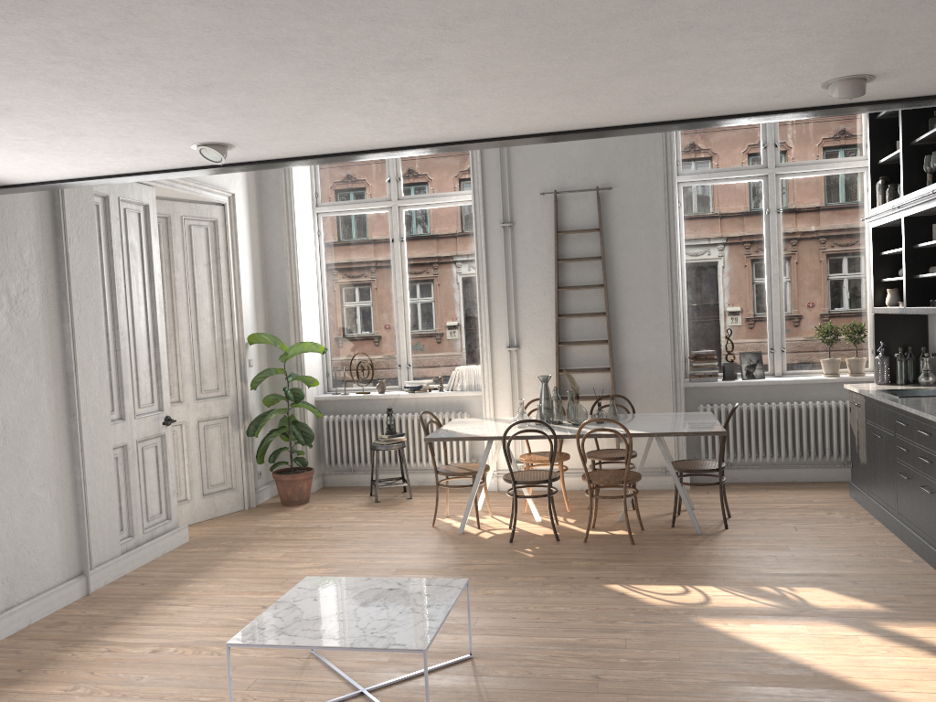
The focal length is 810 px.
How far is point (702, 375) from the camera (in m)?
7.636
